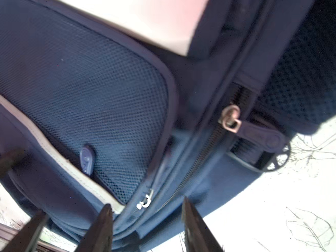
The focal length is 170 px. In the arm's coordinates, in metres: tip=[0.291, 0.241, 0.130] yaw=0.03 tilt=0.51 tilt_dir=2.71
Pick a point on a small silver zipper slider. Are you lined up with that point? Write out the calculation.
Small silver zipper slider: pixel (144, 201)
Spot straight below the gripper: (159, 190)
Gap right in the image ≈ -0.009 m
Gap up in the image ≈ -0.012 m
Image right, in the arm's axes = (cos(yaw), sin(yaw)) = (cos(0.03), sin(0.03)) = (1.000, 0.030)
Image up, in the arm's axes = (-sin(yaw), cos(yaw)) = (-0.030, 1.000)
Move = gap right × image right + gap up × image up = -0.009 × (1.000, 0.030) + (-0.012) × (-0.030, 1.000) = (-0.009, -0.012) m
Target = tip + move = (0.291, 0.241) + (-0.009, -0.012) = (0.282, 0.229) m
Length of the move = √((-0.009)² + (-0.012)²) = 0.015 m
Lined up (within 0.02 m)? 0.015 < 0.02, so yes
